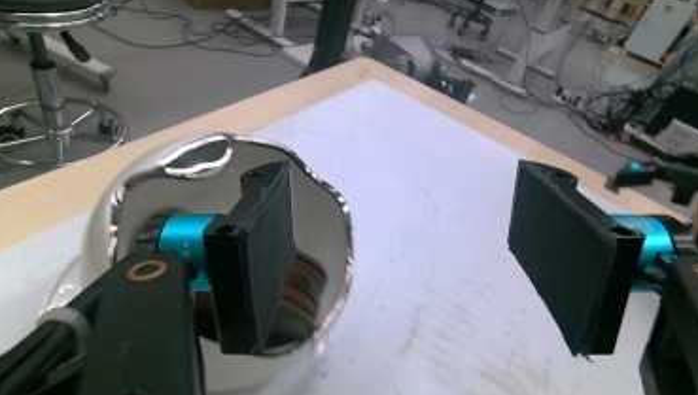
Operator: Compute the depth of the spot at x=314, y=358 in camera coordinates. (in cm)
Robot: approx. 25.1 cm
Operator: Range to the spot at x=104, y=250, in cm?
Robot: approx. 17.0 cm
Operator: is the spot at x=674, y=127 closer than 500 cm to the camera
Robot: yep
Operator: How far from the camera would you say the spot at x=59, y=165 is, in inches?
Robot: approx. 41.9 in
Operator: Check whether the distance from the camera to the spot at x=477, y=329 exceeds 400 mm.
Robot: nope
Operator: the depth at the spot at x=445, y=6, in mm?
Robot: approx. 3529 mm
